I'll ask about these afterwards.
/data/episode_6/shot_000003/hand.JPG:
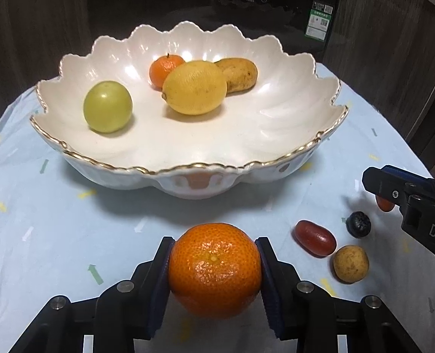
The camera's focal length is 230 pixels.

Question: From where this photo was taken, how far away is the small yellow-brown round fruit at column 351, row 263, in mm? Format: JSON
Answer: {"answer_mm": 127}

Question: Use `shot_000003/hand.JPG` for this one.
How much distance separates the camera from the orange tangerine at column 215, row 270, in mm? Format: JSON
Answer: {"answer_mm": 88}

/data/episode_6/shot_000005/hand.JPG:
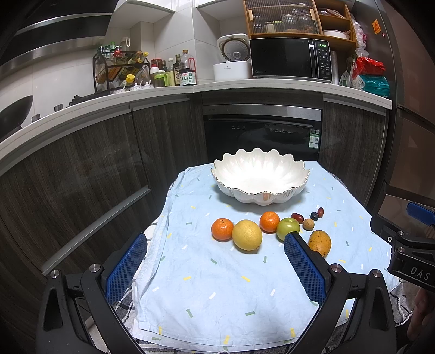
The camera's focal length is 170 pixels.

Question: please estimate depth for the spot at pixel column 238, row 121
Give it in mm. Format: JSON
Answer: {"answer_mm": 759}

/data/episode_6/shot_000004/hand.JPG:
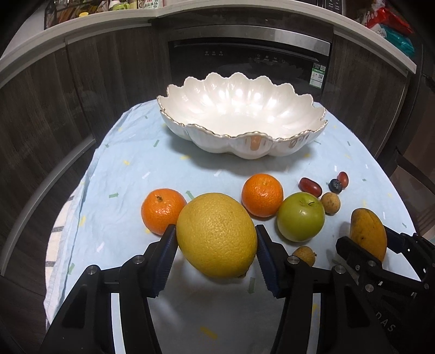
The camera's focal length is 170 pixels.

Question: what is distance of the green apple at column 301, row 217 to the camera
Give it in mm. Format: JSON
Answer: {"answer_mm": 128}

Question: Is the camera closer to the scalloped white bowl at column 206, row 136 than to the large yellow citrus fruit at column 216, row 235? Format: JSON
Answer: {"answer": false}

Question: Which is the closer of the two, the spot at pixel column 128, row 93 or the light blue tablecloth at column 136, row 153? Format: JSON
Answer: {"answer": "light blue tablecloth at column 136, row 153"}

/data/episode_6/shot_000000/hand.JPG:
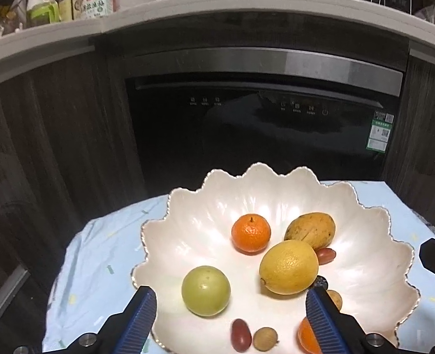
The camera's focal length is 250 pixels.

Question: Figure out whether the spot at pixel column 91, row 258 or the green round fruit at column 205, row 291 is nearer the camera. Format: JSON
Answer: {"answer": "green round fruit at column 205, row 291"}

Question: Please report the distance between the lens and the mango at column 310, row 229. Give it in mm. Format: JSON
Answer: {"answer_mm": 275}

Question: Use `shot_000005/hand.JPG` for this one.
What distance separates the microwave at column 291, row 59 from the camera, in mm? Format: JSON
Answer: {"answer_mm": 608}

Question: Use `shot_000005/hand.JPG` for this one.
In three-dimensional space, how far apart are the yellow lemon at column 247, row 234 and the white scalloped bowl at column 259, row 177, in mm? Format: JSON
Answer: {"answer_mm": 296}

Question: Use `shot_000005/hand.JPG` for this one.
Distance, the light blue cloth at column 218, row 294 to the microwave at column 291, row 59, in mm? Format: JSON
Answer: {"answer_mm": 982}

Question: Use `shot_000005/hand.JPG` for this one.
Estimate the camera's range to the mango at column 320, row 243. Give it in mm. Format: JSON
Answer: {"answer_mm": 245}

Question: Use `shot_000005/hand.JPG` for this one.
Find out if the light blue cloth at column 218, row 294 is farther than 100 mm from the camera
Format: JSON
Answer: {"answer": true}

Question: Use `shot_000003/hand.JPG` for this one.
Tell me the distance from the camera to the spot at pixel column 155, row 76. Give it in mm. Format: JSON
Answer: {"answer_mm": 245}

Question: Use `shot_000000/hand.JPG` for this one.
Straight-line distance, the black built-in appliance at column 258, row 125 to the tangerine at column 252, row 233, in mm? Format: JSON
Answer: {"answer_mm": 297}

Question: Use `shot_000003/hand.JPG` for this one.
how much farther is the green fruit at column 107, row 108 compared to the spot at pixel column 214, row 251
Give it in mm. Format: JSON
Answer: {"answer_mm": 86}

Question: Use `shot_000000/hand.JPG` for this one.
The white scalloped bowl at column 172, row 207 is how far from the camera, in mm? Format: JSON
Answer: {"answer_mm": 287}

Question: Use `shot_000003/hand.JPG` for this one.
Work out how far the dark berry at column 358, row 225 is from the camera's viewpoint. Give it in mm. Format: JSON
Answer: {"answer_mm": 157}

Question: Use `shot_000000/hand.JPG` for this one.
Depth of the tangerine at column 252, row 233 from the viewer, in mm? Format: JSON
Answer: {"answer_mm": 278}

